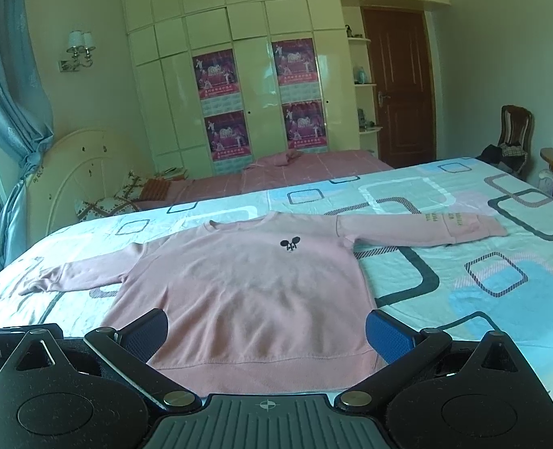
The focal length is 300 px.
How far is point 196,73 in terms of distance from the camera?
8.352 feet

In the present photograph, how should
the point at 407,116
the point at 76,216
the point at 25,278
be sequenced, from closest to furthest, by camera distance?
the point at 25,278 → the point at 76,216 → the point at 407,116

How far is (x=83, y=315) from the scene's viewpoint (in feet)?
1.670

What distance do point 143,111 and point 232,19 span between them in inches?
49.19

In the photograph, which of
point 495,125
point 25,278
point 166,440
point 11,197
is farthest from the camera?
point 495,125

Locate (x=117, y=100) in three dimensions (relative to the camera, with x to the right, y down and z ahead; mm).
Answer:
(-1337, -1077, 2167)

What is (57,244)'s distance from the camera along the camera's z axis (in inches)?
34.27

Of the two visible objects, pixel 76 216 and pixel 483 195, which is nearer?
pixel 483 195

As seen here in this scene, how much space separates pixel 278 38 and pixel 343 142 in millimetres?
1220

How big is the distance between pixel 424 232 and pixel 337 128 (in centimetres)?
245.4

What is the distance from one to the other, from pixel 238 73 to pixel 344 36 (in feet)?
3.611

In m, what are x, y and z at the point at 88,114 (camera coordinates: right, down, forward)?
(-1.307, -0.790, 1.716)

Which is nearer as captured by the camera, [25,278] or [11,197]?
[25,278]

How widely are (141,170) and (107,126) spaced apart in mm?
579

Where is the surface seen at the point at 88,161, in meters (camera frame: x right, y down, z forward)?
(-1.201, -0.418, 1.638)

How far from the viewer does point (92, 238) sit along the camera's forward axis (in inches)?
34.64

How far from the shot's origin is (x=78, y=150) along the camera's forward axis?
154.0 cm

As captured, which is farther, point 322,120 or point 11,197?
point 322,120

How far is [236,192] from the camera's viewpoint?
197.7cm

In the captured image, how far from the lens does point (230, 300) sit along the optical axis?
50.2 centimetres

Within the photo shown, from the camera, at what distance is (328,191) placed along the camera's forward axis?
3.081 ft

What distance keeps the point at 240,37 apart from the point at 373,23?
5.276 ft

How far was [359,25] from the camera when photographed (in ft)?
9.065
